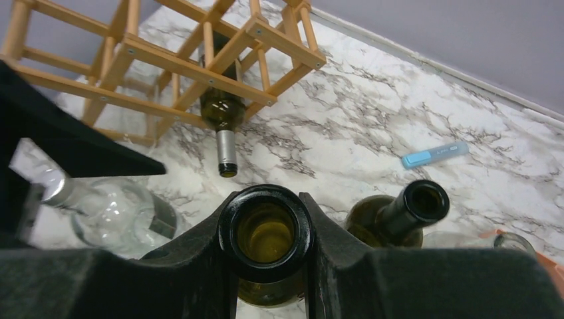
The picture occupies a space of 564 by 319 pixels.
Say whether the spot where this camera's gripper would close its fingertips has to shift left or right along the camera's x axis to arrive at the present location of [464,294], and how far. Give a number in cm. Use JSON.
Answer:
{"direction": "right", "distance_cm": 2.5}

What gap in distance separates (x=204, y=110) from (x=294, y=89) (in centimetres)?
20.4

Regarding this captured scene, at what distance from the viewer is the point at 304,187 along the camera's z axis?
497 millimetres

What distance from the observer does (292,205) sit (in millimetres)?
110

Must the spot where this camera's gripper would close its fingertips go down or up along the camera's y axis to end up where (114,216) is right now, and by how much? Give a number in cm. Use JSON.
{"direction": "down", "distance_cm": 4.6}

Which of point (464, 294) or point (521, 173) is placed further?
point (521, 173)

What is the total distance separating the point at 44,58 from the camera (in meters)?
0.46

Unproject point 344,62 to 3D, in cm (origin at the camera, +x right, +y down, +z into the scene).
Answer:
(12.9, -20.7, 60.6)

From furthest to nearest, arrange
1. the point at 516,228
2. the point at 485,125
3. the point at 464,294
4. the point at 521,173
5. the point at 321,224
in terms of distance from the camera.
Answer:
the point at 485,125 > the point at 521,173 > the point at 516,228 > the point at 321,224 > the point at 464,294

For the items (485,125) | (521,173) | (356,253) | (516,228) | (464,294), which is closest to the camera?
(464,294)

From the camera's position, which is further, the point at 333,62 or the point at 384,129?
the point at 333,62

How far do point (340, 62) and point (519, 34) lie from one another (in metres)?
0.30

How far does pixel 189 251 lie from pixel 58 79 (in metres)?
0.40

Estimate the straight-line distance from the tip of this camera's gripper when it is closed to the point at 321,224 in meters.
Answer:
0.06

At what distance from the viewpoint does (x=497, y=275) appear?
0.03m

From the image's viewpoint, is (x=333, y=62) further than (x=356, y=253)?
Yes

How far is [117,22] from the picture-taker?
421mm

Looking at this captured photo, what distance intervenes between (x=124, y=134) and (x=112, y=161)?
1.041 feet

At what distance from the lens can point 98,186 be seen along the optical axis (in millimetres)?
320

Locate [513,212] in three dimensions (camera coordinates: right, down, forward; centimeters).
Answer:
(37.2, 8.4, 46.3)

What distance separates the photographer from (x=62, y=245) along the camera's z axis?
0.47 metres

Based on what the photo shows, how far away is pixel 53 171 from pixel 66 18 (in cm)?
27.4

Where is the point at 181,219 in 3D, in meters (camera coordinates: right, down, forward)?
(-0.167, 0.096, 0.474)

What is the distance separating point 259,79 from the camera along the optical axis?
596mm

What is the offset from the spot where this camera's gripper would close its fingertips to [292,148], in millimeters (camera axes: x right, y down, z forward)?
(22, -42, 379)

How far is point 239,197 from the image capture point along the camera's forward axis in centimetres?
11.7

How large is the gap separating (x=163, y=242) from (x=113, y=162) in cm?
23.4
